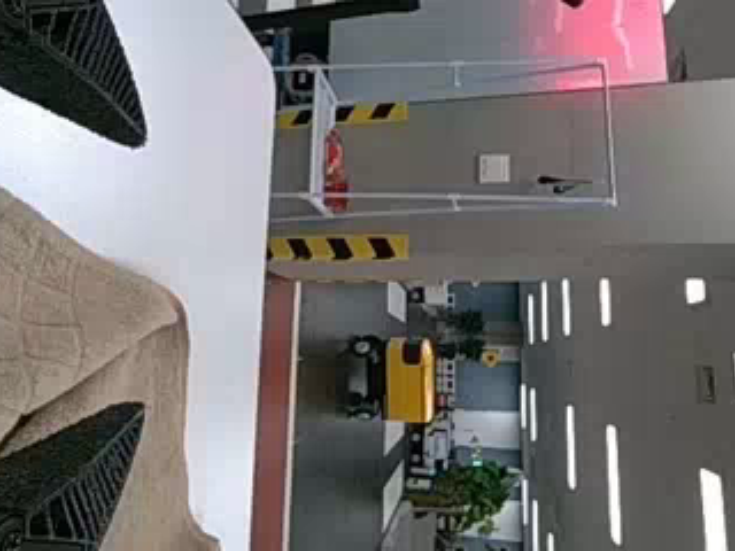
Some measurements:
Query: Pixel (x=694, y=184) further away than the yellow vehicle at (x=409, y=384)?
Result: No.
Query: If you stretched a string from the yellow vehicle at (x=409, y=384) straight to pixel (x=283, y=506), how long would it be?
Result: About 1.8m.
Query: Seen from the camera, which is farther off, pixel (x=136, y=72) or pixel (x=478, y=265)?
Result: Pixel (x=478, y=265).
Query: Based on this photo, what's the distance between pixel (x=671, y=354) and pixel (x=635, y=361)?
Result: About 1.0m.
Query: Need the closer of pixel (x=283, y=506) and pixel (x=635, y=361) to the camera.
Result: Pixel (x=283, y=506).
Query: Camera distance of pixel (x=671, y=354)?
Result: About 4.3m.
